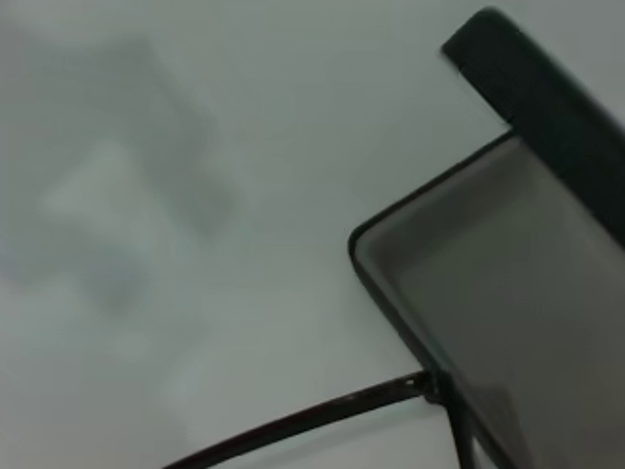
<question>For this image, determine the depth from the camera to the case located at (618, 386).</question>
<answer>27.0 cm.</answer>
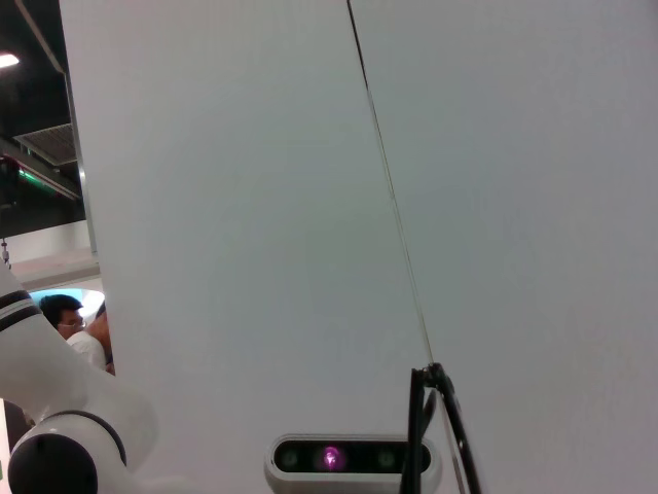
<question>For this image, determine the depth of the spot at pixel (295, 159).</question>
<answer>84.2 cm.</answer>
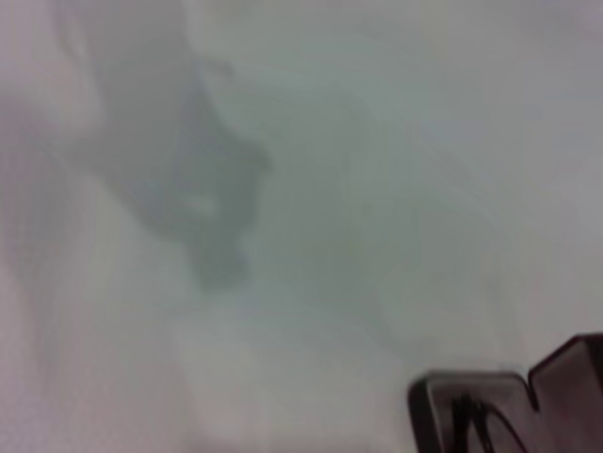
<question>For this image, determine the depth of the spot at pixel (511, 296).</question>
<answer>29.0 cm.</answer>
